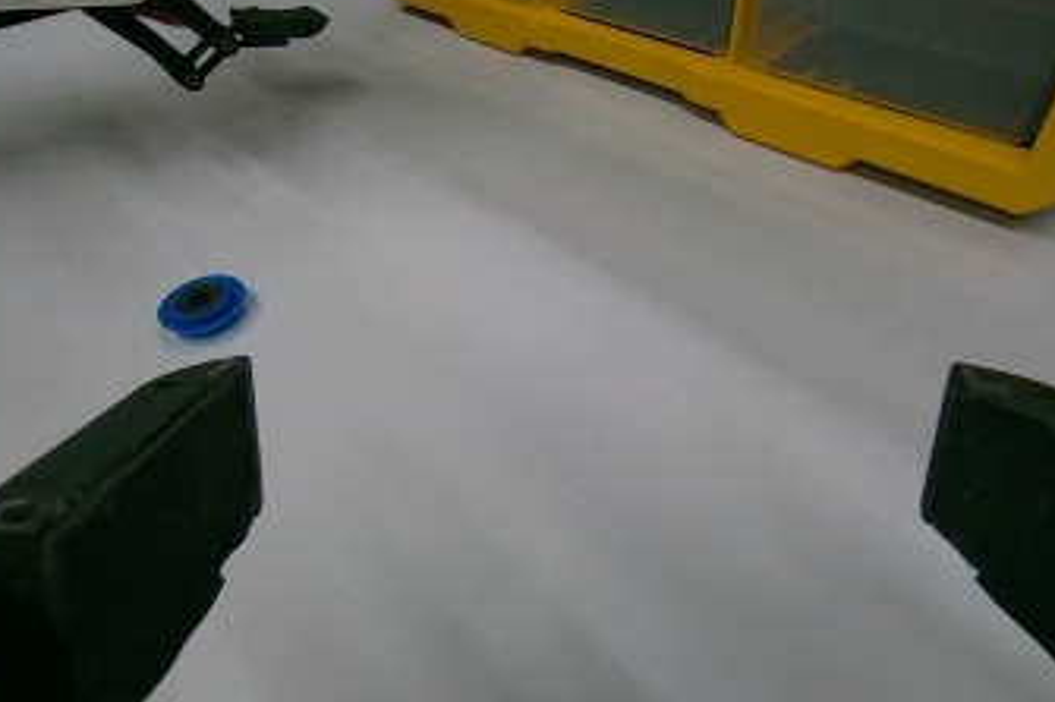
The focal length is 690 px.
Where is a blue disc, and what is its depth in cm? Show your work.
Position in the image: (203, 303)
Opposite edges: (159, 306), (247, 306)
Size in the image = 247 - 159 = 88 px
True size ≈ 3.0 cm
Depth = focal length * true size / size in the image = 690 * 3.0 / 88 = 23.5 cm
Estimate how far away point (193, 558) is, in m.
0.072
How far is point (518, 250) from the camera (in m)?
0.253
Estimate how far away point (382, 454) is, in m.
0.192
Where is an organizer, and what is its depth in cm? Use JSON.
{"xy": [867, 124], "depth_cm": 25.7}
